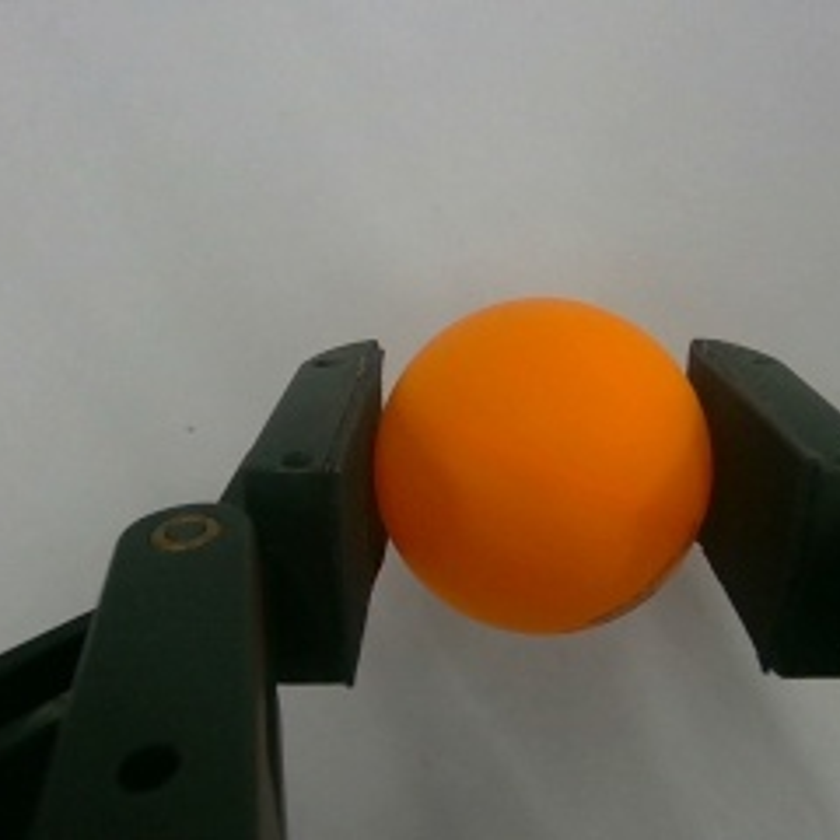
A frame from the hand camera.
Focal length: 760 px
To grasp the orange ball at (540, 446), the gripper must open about 4 centimetres.
